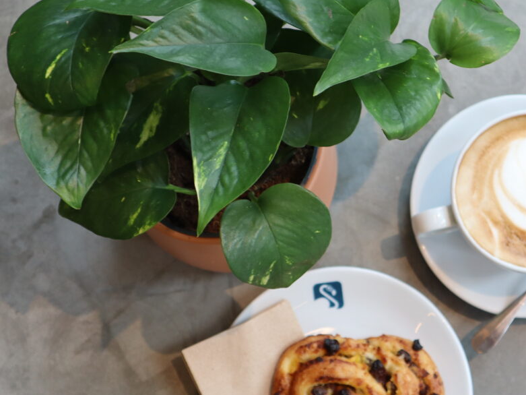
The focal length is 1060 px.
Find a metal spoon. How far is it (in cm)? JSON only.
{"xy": [502, 319], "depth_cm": 72.1}
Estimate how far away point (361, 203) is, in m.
0.771
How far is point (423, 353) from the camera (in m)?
0.716
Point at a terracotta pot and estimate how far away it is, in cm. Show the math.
Location: (212, 245)
Endpoints: (174, 256), (337, 169)
Apparent size = sqrt((337 - 174)^2 + (256 - 169)^2) = 185 px
Physical size ≈ 11.5 cm
Depth = focal length * physical size / apparent size = 1060 * 11.5 / 185 = 65.9 cm
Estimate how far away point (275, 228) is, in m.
0.562
